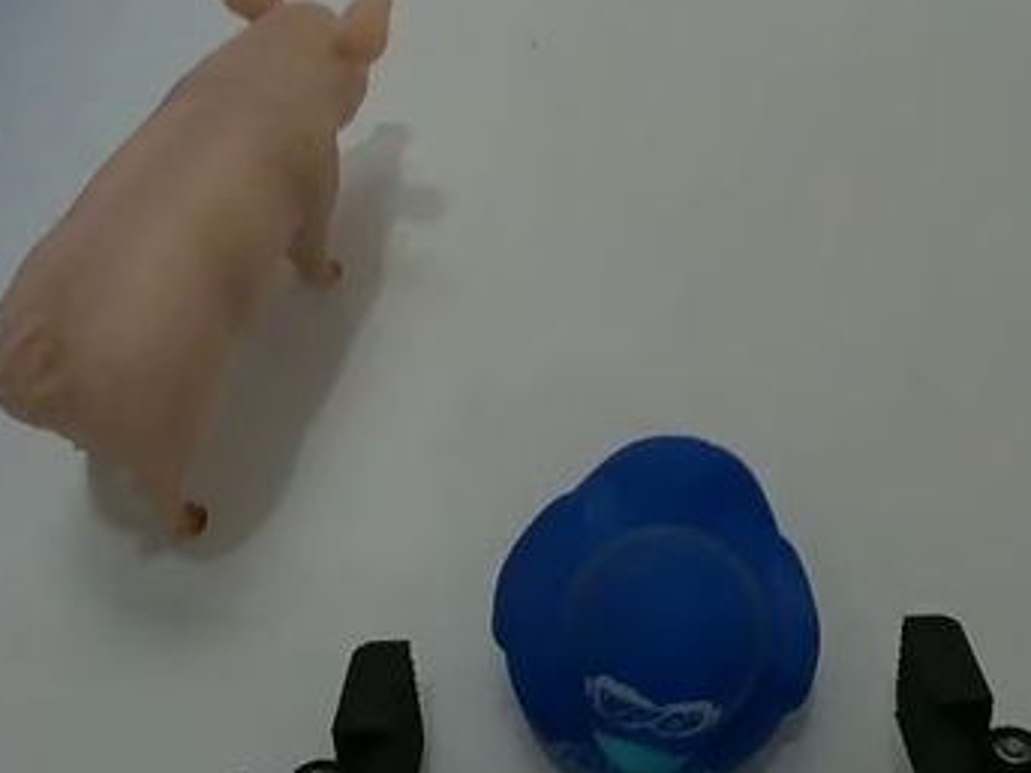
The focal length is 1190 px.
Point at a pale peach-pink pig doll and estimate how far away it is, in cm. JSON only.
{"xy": [175, 263], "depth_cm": 16.2}
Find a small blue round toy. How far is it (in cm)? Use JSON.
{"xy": [656, 609], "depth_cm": 15.0}
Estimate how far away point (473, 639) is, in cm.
18.9
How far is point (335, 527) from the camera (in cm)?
19.6
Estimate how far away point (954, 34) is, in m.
0.28
